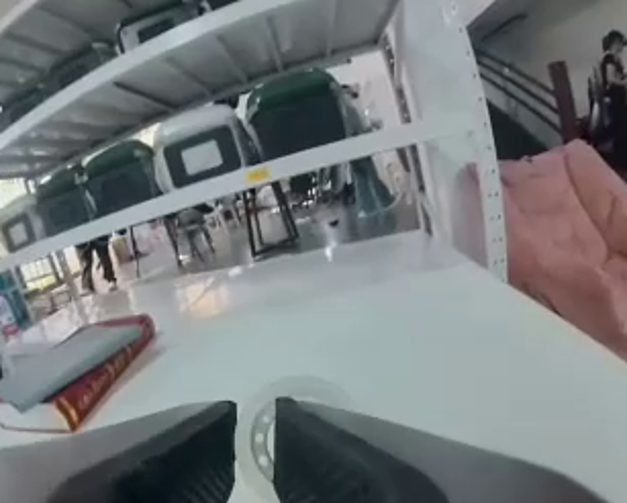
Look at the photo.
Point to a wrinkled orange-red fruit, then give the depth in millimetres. I can't tell, because I don't see any wrinkled orange-red fruit.
How much distance separates the camera from the surface at (364, 383)? Tell me briefly. I'd estimate 344 mm.
Does the gap between the lens and the white shelving rack at pixel (227, 19) exceed 290 mm? yes
What's the as-the-crow-flies distance from the surface at (54, 230) to the surface at (25, 227)? Tell me briefly. Somewhere around 196 mm.
